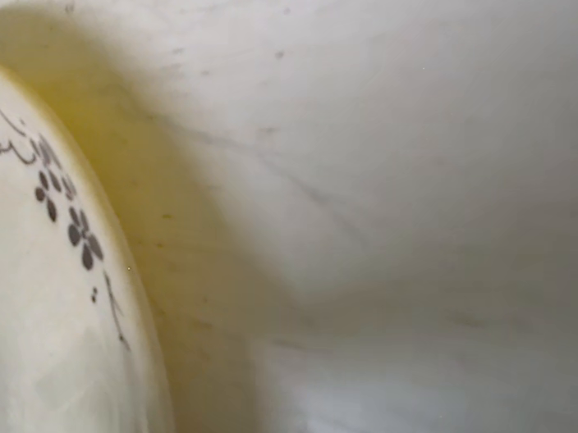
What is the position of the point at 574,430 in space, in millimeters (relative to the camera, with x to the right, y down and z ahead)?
(29, 22, 74)

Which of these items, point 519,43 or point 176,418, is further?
point 176,418

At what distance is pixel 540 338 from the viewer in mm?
75

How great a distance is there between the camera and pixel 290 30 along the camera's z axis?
0.084 meters

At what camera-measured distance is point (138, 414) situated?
0.292ft

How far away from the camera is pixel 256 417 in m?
0.094

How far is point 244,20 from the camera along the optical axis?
8.7cm

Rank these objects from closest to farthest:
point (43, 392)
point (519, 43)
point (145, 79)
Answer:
point (519, 43)
point (145, 79)
point (43, 392)

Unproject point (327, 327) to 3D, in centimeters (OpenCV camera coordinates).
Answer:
(0.4, 1.5, 8.7)

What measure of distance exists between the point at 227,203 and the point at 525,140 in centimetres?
4.0

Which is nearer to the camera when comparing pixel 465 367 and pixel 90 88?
pixel 465 367

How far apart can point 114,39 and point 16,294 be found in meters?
0.064

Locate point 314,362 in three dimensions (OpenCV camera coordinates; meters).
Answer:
(0.003, 0.020, 0.088)

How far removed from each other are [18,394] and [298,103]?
0.323ft

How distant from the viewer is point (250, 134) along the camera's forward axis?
8.9 centimetres

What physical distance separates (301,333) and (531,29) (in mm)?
46

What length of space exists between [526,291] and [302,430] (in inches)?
1.43

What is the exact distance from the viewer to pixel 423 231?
0.079 meters

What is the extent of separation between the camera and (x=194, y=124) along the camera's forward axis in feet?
0.306

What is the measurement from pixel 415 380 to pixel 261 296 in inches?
0.94

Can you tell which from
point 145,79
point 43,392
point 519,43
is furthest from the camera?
point 43,392

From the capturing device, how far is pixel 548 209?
73 millimetres
